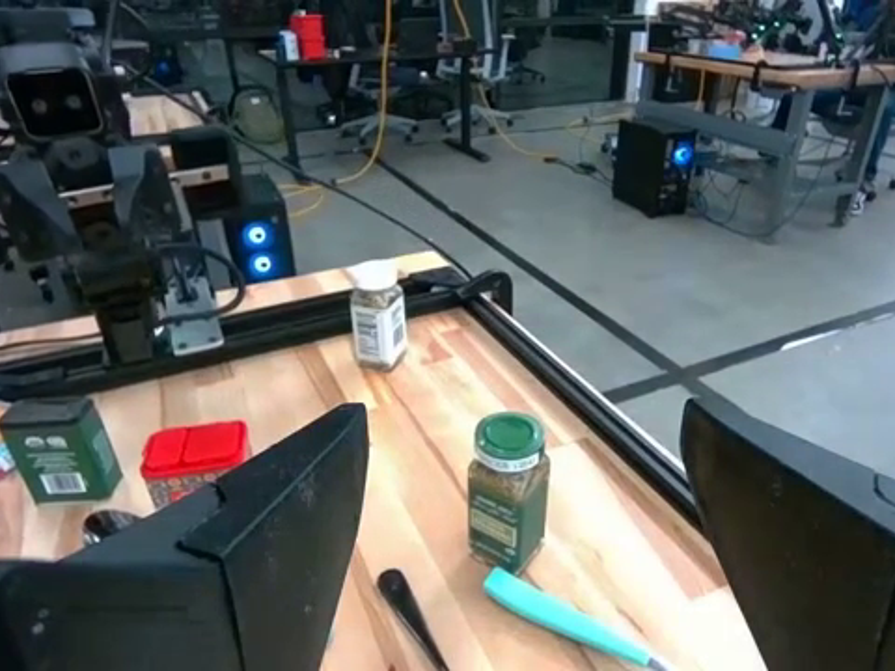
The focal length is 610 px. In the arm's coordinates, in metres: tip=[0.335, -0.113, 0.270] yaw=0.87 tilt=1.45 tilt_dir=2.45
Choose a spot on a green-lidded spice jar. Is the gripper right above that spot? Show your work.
Green-lidded spice jar: at (511, 465)
Spot straight below the gripper: below the image
Error right in the image ≈ -0.001 m
Error up in the image ≈ 0.204 m
Image right, in the arm's axes = (cos(yaw), sin(yaw)) = (cos(0.87), sin(0.87)) = (0.645, 0.764)
Image up, in the arm's axes = (-sin(yaw), cos(yaw)) = (-0.764, 0.645)
Move = error right × image right + error up × image up = -0.001 × (0.645, 0.764) + 0.204 × (-0.764, 0.645) = (-0.157, 0.131) m
New position = tip + move = (0.335, -0.113) + (-0.157, 0.131) = (0.178, 0.018) m
Distance to move = √((-0.157)² + 0.131²) = 0.204 m
Lined up (within 0.02 m)? 0.204 ≥ 0.02, so no
